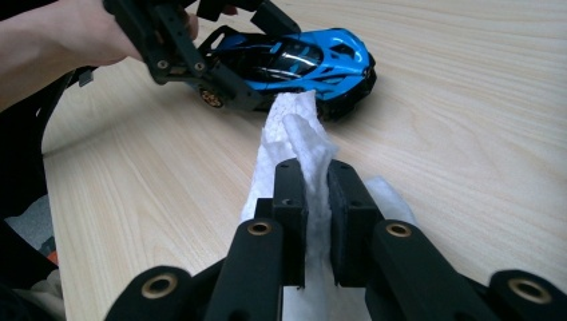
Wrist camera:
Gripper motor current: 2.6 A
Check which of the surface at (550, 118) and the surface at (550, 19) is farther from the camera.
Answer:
The surface at (550, 19) is more distant.
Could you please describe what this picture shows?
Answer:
A black gripper holds a white wipe or tissue over a light wood-grain table, near a blue and black toy car that a second black gripper is reaching over, with a person's arm beside it.
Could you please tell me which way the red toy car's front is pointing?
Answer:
The toy car is actually blue and black, not red, and its front points to the right.
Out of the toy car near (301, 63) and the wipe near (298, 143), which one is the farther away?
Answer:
My answer is the toy car.
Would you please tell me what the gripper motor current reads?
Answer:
2.6 A
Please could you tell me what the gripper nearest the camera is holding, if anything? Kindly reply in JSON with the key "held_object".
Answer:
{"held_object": "white wipe or tissue"}
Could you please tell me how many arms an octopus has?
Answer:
Eight arms
